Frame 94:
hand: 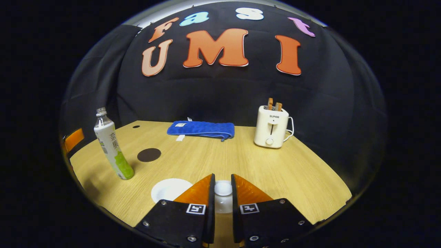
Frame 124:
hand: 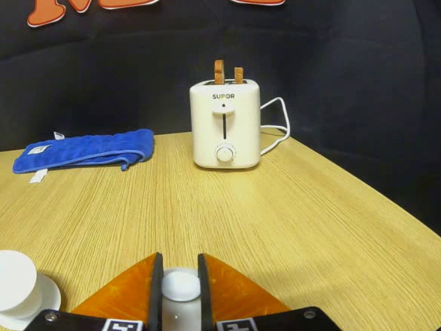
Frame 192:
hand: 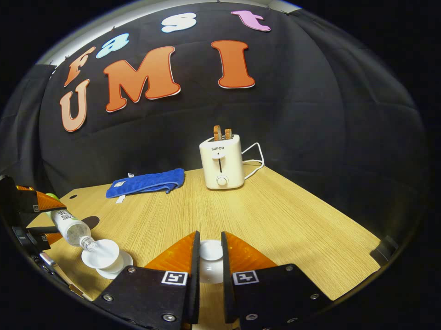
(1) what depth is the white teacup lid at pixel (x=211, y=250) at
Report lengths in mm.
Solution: 115 mm
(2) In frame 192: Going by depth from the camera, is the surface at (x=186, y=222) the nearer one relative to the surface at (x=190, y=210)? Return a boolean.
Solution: True
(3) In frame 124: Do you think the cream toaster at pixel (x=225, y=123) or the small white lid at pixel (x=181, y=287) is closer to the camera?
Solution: The small white lid
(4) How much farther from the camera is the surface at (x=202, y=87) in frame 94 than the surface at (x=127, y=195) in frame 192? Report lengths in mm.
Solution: 116 mm
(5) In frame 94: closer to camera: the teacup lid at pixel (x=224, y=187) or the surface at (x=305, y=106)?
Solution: The teacup lid at pixel (x=224, y=187)
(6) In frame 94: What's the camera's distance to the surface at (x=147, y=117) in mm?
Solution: 736 mm
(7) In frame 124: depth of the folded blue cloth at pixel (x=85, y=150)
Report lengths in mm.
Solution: 462 mm
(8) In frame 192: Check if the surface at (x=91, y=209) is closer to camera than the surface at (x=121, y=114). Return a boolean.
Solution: True
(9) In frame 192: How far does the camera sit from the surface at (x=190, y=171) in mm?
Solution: 685 mm
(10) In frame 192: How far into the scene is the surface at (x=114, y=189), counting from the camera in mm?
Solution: 493 mm
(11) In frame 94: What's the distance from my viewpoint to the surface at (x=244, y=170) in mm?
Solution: 279 mm
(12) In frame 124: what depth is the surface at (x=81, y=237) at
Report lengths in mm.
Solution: 241 mm
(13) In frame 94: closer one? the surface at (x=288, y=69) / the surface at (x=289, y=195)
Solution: The surface at (x=289, y=195)
